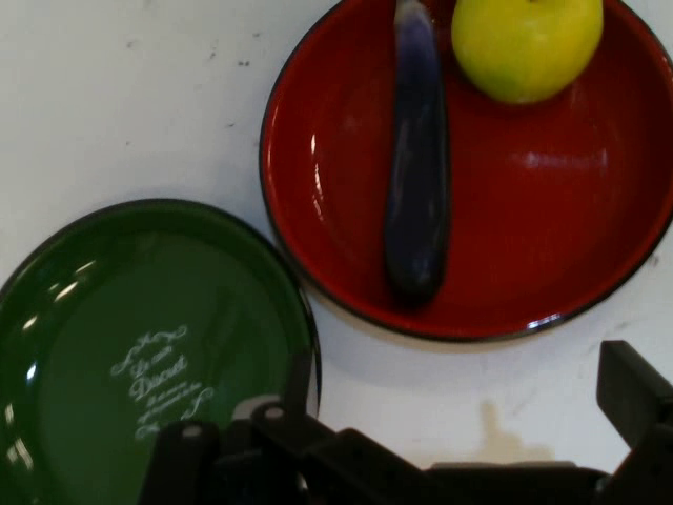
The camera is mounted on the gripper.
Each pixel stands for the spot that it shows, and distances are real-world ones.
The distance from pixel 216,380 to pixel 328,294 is 9.2 cm.
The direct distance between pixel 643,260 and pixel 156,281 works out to 29.0 cm.
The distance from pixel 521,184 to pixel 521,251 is 4.4 cm.
